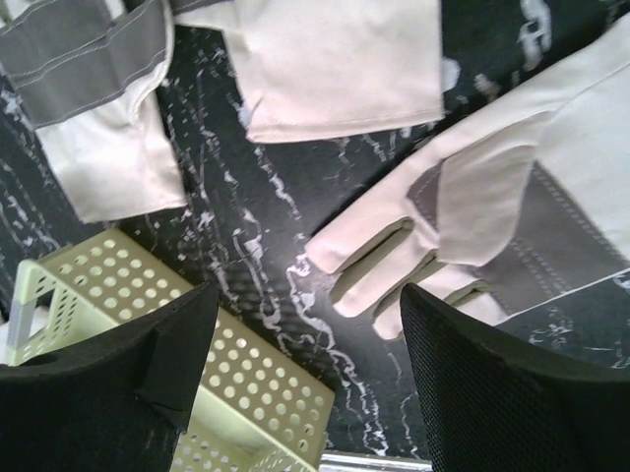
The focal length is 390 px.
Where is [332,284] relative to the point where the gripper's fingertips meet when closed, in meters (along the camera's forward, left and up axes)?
(0.165, -0.016, -0.017)

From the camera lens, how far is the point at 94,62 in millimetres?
274

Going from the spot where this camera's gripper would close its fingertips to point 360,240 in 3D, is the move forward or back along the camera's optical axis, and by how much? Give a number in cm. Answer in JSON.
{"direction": "forward", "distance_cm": 12.6}

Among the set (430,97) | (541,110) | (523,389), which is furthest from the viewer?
(430,97)

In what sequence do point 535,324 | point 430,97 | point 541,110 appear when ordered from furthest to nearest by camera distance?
point 535,324 > point 430,97 > point 541,110

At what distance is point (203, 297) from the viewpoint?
12.8cm

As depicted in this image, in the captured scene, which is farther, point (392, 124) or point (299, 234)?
point (299, 234)

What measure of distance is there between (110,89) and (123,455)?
0.911ft

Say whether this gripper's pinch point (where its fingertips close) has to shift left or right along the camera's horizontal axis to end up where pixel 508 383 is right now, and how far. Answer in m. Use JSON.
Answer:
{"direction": "right", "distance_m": 0.036}

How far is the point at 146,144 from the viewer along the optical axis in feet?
0.964

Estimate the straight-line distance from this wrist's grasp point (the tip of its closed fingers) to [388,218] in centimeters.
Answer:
12.8

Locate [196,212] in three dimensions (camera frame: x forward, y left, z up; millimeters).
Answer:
(326, 101, 23)

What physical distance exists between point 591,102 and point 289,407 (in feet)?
0.983

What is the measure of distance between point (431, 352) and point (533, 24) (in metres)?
0.185

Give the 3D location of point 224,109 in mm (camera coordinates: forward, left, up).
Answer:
(274, 65, 93)

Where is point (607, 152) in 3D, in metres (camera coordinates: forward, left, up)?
(0.202, -0.154, 0.046)

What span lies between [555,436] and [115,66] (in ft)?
1.033

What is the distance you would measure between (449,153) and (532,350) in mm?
168

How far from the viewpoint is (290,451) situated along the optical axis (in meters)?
0.300

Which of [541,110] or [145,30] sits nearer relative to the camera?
[541,110]

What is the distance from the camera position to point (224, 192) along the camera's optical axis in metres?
0.307

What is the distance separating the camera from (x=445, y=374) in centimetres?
9.8

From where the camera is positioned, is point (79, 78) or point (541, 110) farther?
point (79, 78)

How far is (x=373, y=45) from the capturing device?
0.217 meters

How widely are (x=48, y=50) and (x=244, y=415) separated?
12.31 inches

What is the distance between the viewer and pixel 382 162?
255mm

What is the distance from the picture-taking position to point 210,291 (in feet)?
0.449
